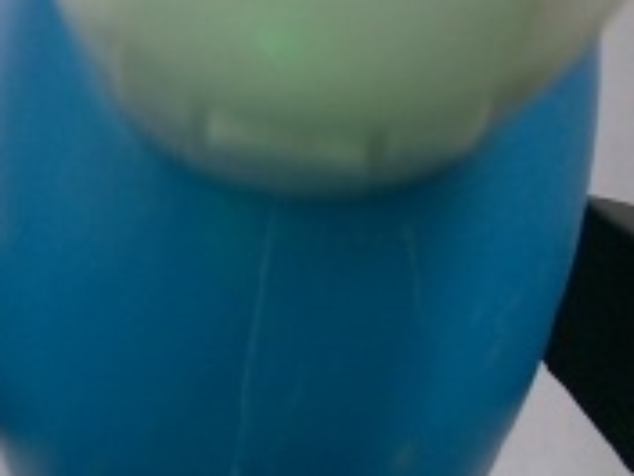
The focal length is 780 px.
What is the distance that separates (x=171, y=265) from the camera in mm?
77

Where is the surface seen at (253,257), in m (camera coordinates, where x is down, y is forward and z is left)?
(0.002, 0.078, 0.006)

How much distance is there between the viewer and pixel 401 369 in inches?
3.30

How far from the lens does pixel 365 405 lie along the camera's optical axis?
0.083 m

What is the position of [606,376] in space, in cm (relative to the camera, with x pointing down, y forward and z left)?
(1.7, 10.0, -3.4)

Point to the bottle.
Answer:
[257, 387]

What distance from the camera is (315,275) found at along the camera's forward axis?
7.9cm

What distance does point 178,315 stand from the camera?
0.257 ft

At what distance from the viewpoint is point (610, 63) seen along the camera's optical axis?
0.812 feet

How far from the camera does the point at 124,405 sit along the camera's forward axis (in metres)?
0.081

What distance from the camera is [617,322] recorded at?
0.099 metres
